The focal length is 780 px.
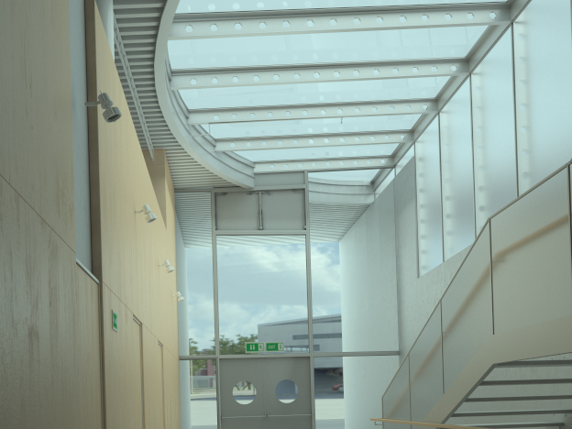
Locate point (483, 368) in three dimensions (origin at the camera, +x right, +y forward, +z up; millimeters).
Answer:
(1739, 6684, -1337)

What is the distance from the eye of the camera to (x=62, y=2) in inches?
191

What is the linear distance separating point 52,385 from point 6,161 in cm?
116

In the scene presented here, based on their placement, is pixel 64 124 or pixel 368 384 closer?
pixel 64 124

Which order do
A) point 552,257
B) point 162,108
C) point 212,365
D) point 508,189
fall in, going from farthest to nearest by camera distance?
1. point 212,365
2. point 162,108
3. point 508,189
4. point 552,257

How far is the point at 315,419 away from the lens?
632 inches

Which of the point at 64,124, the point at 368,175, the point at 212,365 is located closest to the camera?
the point at 64,124

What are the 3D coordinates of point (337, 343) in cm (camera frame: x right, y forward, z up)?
(110, 1649, -273)

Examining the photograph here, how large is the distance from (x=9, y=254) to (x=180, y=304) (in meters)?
13.3

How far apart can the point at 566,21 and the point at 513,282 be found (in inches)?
165

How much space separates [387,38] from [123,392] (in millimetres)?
6940

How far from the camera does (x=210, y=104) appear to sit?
533 inches

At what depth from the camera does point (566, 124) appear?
29.5 feet

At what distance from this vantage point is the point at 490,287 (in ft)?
21.8

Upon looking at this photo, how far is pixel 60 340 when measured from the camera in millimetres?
4075

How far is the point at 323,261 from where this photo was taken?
16872 millimetres

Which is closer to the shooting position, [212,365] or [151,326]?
[151,326]

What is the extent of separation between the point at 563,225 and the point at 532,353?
99cm

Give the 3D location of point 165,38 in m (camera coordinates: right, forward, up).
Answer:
(-1.36, 9.66, 1.94)

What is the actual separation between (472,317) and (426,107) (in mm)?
8052

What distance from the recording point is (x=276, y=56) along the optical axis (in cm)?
1187

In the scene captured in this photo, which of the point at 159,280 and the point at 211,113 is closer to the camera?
the point at 159,280

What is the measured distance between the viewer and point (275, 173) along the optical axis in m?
17.2
